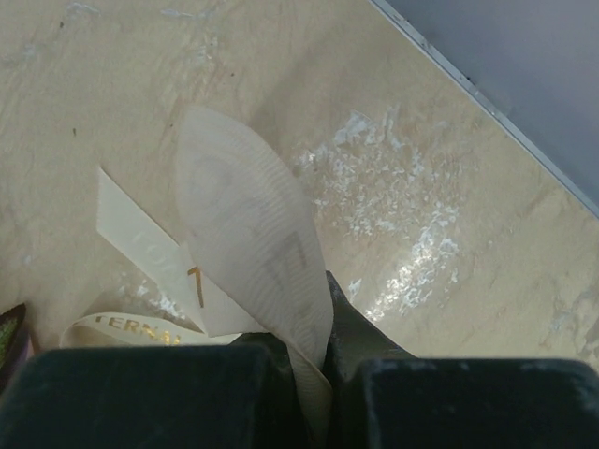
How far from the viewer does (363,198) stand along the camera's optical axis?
241mm

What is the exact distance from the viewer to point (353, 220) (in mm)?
243

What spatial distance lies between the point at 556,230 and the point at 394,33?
16.0cm

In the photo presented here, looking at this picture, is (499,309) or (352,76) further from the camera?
(499,309)

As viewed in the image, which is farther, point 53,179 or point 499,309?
point 499,309

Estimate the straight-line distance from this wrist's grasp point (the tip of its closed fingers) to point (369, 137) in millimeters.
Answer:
125

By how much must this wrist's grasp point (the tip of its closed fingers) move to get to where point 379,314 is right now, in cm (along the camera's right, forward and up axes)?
(4.4, 10.2, -2.8)

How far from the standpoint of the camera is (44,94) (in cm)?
22.7

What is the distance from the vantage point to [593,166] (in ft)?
0.778

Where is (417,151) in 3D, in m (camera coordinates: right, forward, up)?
(0.071, 0.240, 0.044)

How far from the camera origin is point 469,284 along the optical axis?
0.251 meters

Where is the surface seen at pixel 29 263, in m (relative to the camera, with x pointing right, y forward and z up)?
(-0.152, 0.235, -0.022)

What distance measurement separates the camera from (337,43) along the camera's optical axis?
0.231 meters

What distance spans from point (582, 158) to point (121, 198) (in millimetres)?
274

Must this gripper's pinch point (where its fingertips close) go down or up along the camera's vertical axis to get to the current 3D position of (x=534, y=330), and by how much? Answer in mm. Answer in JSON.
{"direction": "down", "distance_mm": 42}

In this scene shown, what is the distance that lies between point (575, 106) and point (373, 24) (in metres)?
0.120

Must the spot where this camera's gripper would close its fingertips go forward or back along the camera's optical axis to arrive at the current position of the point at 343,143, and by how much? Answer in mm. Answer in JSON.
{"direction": "forward", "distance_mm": 90}

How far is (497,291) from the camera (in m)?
0.253

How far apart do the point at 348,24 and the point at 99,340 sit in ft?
0.762

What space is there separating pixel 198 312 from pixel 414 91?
7.18 inches

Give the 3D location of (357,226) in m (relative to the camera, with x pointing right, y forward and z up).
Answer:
(0.035, 0.243, -0.001)

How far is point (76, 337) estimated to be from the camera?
0.238 meters

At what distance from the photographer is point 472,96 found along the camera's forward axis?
0.783ft

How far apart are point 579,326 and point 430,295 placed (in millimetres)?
108
